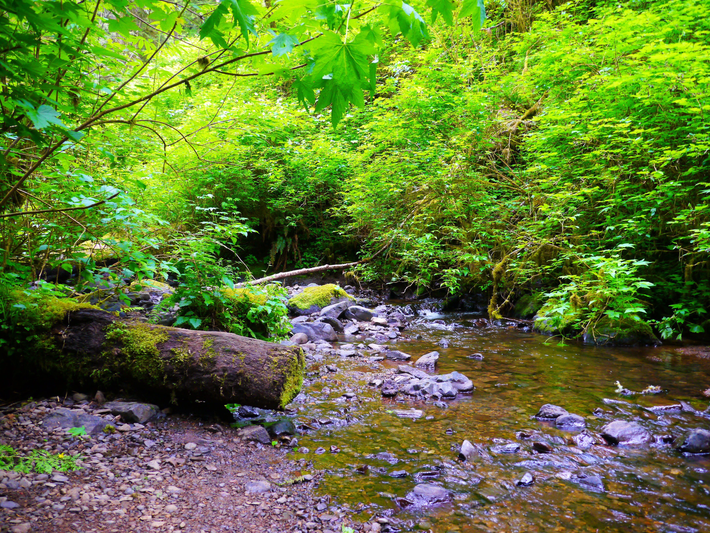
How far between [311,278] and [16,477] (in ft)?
37.2

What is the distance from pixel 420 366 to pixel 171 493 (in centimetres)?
387

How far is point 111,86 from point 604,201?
6.96m

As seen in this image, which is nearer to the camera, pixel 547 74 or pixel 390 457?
pixel 390 457

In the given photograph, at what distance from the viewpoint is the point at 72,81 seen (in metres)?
2.54

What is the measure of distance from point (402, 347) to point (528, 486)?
13.3 ft

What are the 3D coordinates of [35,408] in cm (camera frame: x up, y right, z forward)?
(-115, -259, 310)

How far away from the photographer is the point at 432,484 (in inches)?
111

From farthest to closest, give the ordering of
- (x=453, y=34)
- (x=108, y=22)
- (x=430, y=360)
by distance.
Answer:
(x=453, y=34) → (x=430, y=360) → (x=108, y=22)

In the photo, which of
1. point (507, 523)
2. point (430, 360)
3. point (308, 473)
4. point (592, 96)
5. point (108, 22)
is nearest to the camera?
point (108, 22)

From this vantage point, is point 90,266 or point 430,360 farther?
point 430,360

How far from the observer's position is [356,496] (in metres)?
2.63

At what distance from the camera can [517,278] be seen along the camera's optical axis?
8484mm

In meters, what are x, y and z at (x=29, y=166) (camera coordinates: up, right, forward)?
(0.87, -2.83, 3.32)

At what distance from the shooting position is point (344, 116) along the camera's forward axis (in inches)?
50.8

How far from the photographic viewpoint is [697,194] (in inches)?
245

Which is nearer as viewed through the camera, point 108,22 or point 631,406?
point 108,22

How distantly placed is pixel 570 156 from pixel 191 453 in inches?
318

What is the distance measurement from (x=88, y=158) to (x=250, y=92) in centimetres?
1164

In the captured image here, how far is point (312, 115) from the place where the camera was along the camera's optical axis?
14.4m

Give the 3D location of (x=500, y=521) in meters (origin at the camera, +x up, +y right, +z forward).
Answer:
(-1.62, 0.93, 2.44)

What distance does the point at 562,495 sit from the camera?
2697 mm

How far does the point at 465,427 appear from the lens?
3.76 metres
